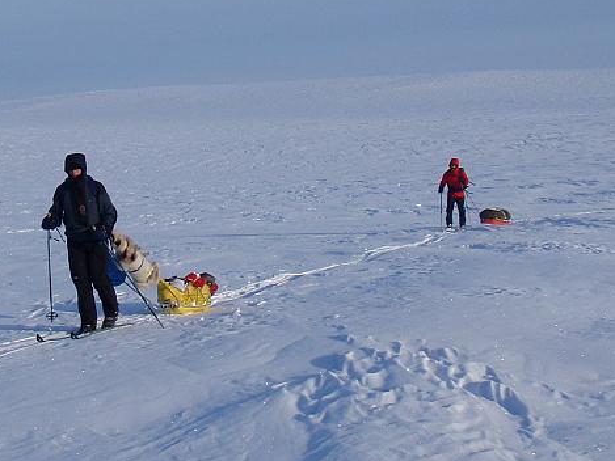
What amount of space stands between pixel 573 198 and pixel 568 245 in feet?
21.7

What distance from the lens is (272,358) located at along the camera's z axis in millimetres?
7245

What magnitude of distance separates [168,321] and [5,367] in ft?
5.62

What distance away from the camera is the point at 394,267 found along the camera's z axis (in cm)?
1106

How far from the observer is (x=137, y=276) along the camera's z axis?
8.97 m

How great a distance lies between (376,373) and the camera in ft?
21.2

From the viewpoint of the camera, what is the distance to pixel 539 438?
17.8 feet

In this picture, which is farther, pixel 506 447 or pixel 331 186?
pixel 331 186

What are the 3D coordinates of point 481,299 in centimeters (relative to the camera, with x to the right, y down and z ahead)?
(149, 58, 875)

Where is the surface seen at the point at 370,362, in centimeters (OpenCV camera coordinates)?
(41, 87, 673)

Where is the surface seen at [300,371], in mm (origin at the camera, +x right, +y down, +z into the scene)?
(-49, 942, 6782)

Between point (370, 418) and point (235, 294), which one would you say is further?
point (235, 294)

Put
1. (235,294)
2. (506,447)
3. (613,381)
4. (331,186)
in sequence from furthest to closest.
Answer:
1. (331,186)
2. (235,294)
3. (613,381)
4. (506,447)

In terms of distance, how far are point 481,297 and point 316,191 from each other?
42.0 ft

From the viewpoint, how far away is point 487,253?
1148 centimetres

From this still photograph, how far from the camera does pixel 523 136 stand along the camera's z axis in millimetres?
33916

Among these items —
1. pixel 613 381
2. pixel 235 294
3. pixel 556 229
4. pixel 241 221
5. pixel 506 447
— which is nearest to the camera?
pixel 506 447

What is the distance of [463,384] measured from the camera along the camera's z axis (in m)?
6.37

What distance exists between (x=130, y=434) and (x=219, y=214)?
41.6 feet

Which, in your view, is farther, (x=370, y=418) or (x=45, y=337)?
(x=45, y=337)

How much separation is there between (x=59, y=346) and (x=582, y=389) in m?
4.24

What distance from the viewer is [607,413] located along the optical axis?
19.2 feet

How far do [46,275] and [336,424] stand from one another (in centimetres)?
742
